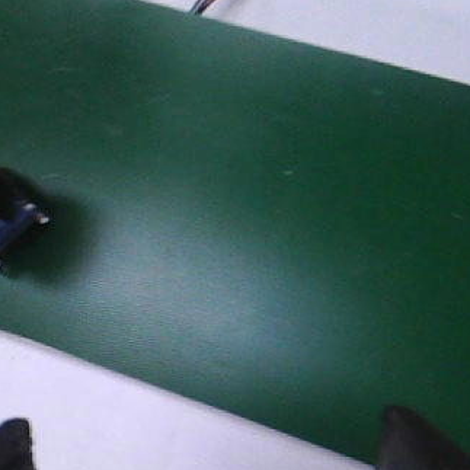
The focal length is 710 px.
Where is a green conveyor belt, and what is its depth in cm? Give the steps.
Location: (304, 237)
Edges: (160, 384), (286, 41)
Size in the image = sqrt((286 - 160)**2 + (384 - 41)**2) = 365 px
Physical size ~ 14.3 cm
Distance = focal length * physical size / size in the image = 710 * 14.3 / 365 = 27.8 cm
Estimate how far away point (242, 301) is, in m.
0.269
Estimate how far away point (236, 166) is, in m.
0.279
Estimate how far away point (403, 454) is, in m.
0.101
